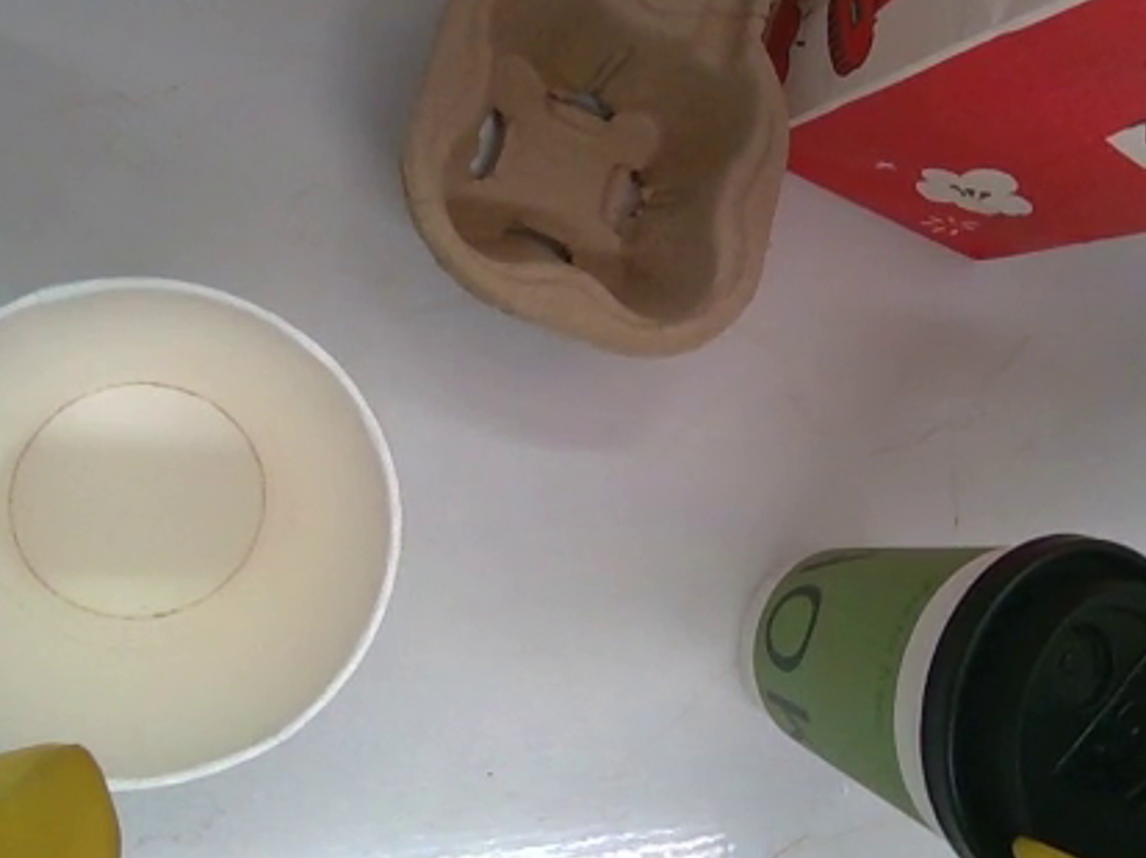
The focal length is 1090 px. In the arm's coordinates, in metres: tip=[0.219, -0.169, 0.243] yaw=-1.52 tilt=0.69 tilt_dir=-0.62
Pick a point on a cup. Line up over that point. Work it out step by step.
Cup: pixel (1033, 687)
Spot straight below the gripper: (356, 625)
Error right in the picture: about 0.143 m
Error up in the picture: about -0.020 m
Picture right, in the arm's axes = (cos(yaw), sin(yaw)) = (cos(-1.52), sin(-1.52)) = (0.051, -0.999)
Picture up, in the arm's axes = (-sin(yaw), cos(yaw)) = (0.999, 0.051)
Move = error right * picture right + error up * picture up = 0.143 * (0.051, -0.999) + (-0.020) * (0.999, 0.051) = (-0.013, -0.144) m
Target = tip + move = (0.219, -0.169) + (-0.013, -0.144) = (0.206, -0.313) m
Length of the move = sqrt((-0.013)^2 + (-0.144)^2) = 0.145 m
Lined up before the move (within 0.02 m)? 0.145 >= 0.02, so no
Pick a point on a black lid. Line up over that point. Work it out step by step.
Black lid: pixel (1083, 707)
Spot straight below the gripper: (356, 625)
Error right in the picture: about 0.157 m
Error up in the picture: about -0.026 m
Picture right, in the arm's axes = (cos(yaw), sin(yaw)) = (cos(-1.52), sin(-1.52)) = (0.051, -0.999)
Picture up, in the arm's axes = (-sin(yaw), cos(yaw)) = (0.999, 0.051)
Move = error right * picture right + error up * picture up = 0.157 * (0.051, -0.999) + (-0.026) * (0.999, 0.051) = (-0.018, -0.158) m
Target = tip + move = (0.219, -0.169) + (-0.018, -0.158) = (0.201, -0.327) m
Length of the move = sqrt((-0.018)^2 + (-0.158)^2) = 0.159 m
Lined up before the move (within 0.02 m)? 0.159 >= 0.02, so no
